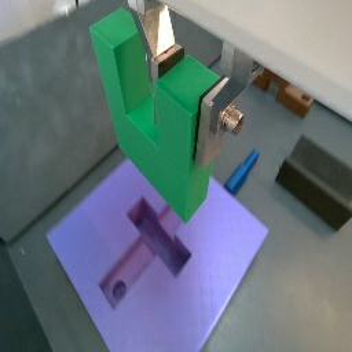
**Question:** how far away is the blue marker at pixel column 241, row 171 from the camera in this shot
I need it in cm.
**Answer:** 40.4

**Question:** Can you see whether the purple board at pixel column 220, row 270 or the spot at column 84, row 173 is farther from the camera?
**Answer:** spot at column 84, row 173

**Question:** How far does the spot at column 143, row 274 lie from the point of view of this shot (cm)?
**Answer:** 28.5

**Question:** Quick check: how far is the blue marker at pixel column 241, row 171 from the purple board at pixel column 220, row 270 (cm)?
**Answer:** 16.8

